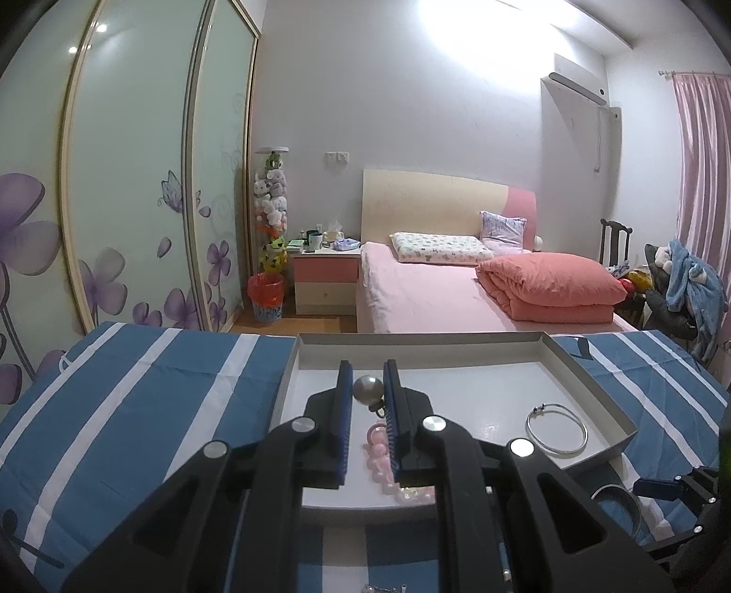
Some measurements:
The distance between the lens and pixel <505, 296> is 123 cm.
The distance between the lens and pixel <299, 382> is 28 cm.
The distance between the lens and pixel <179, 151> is 102 cm.
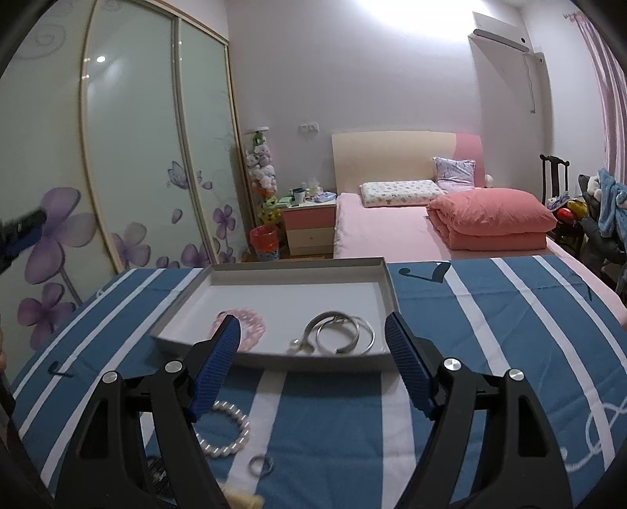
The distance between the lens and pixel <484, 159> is 181 cm.
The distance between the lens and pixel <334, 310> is 34 cm.
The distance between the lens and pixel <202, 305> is 38 cm.
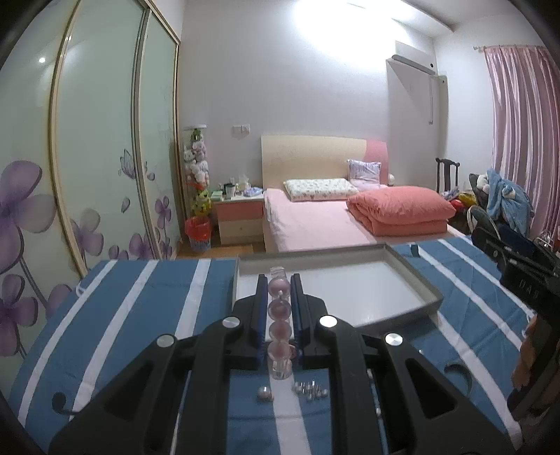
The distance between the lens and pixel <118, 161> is 96 cm.
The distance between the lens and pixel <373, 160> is 220 cm.
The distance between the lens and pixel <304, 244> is 116 cm.
